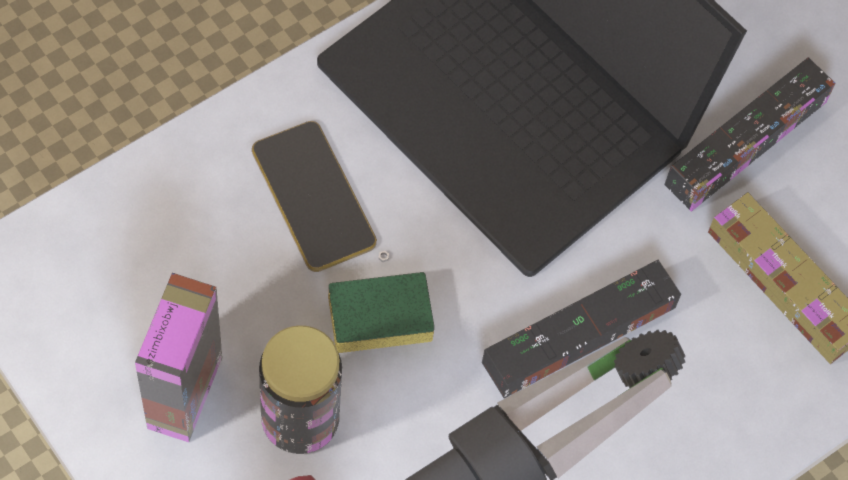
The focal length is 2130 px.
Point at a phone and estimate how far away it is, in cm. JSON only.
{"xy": [314, 196], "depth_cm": 212.2}
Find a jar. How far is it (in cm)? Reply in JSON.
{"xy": [300, 389], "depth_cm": 188.1}
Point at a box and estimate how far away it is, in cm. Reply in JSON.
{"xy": [784, 274], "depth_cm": 208.2}
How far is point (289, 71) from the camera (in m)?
2.189
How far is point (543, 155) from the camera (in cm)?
215.0
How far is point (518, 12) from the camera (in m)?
2.219
